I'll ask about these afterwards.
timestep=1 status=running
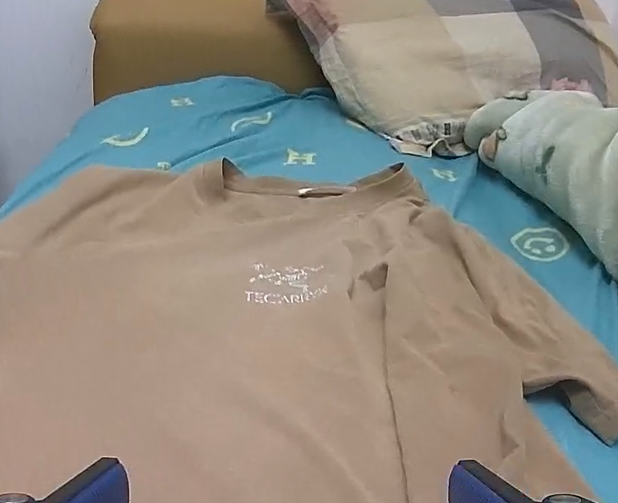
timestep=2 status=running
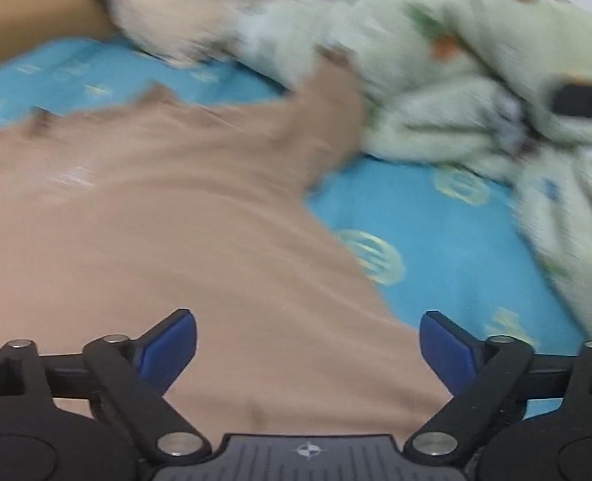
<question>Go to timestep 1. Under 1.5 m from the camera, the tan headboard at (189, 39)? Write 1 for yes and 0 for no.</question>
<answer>1</answer>
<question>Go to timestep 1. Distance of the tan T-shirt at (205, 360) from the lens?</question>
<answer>0.373 m</answer>
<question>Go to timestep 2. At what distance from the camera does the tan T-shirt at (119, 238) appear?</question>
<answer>0.372 m</answer>
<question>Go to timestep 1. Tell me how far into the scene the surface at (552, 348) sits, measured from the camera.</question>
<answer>0.431 m</answer>
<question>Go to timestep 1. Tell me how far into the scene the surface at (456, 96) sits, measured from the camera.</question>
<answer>0.918 m</answer>
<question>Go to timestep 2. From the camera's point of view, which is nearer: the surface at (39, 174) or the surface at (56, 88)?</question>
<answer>the surface at (39, 174)</answer>
